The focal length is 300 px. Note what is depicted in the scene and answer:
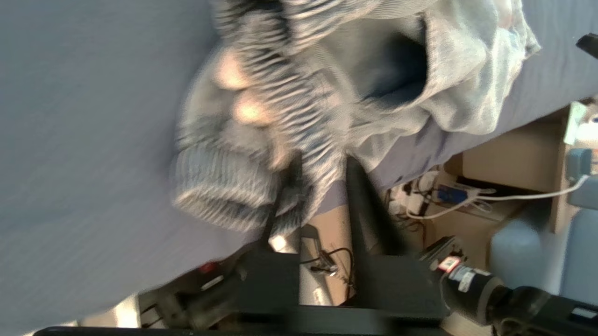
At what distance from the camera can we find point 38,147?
0.170m

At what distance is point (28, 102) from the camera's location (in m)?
0.164

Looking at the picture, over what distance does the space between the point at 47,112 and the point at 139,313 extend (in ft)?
1.676

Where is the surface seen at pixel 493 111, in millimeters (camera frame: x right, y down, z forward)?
(222, -69, 345)

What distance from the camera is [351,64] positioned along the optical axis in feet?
0.769

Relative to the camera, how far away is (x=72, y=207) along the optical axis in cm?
18.8

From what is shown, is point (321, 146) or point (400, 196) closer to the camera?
point (321, 146)

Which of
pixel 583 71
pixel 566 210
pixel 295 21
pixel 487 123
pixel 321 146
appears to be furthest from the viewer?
pixel 566 210

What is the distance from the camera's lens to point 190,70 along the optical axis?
21.1 cm

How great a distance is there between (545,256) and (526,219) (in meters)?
0.150

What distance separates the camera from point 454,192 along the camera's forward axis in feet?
4.515

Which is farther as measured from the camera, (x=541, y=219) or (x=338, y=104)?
(x=541, y=219)

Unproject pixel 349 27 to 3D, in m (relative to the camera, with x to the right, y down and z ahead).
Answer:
(0.037, -0.104, 0.220)

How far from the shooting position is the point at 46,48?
0.537 feet

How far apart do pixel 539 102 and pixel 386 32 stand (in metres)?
0.584

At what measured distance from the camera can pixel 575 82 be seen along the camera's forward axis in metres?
0.713

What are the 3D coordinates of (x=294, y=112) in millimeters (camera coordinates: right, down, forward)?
(-3, -38, 197)

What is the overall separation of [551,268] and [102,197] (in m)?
1.576

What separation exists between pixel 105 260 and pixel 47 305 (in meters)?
0.046

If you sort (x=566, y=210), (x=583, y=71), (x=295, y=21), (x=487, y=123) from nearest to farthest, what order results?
(x=295, y=21), (x=487, y=123), (x=583, y=71), (x=566, y=210)

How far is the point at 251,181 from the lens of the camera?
207mm

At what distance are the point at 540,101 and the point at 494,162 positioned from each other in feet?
2.334

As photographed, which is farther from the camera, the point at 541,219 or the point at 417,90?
the point at 541,219
